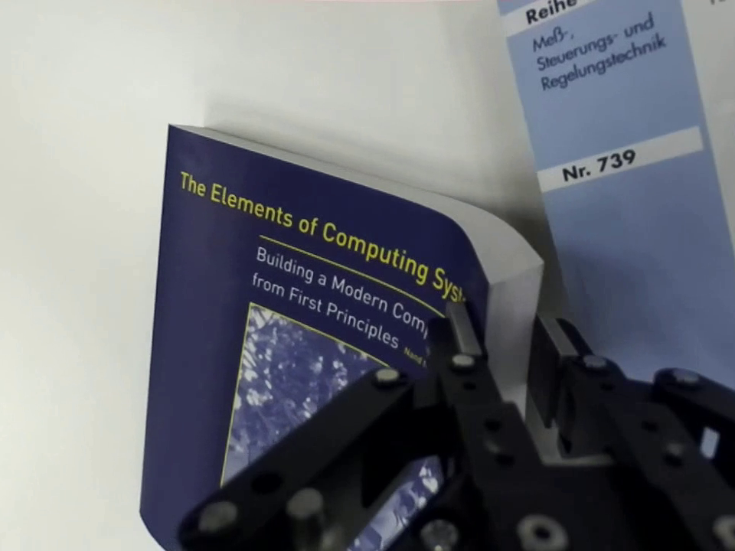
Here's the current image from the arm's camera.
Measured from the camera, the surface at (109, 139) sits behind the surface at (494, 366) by 14.1 cm.
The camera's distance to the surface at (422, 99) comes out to 19.9 cm.
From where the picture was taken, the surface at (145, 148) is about 28.0 cm away.
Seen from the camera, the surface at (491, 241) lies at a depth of 15.9 cm.
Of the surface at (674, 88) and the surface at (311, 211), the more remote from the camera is the surface at (311, 211).
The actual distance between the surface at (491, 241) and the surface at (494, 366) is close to 3.8 cm.
